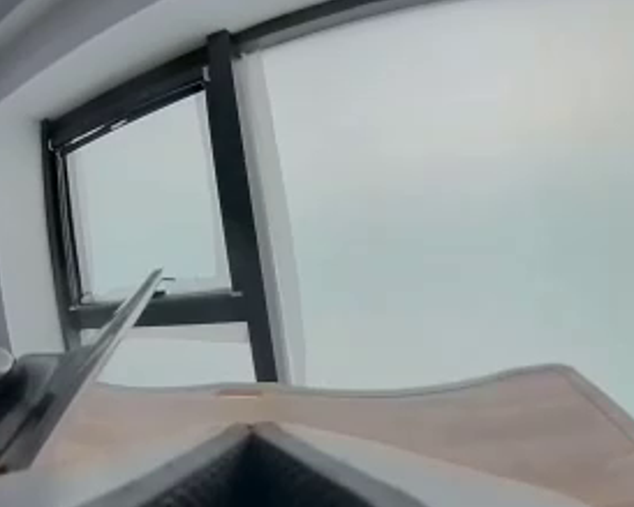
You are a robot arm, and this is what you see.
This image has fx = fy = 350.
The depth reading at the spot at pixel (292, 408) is 65cm.
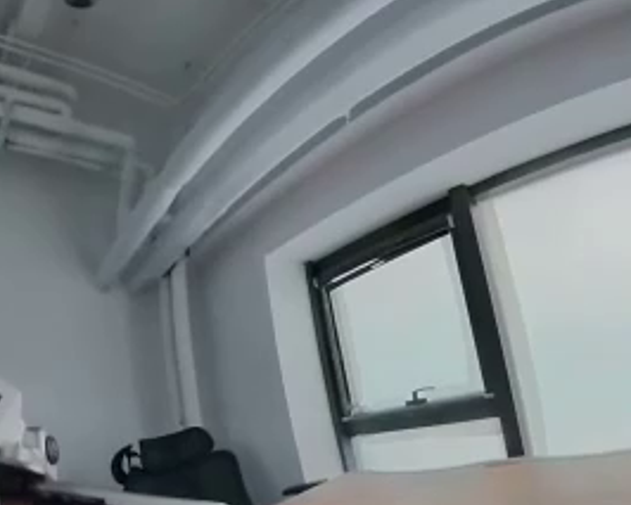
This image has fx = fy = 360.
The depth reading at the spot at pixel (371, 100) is 134cm.
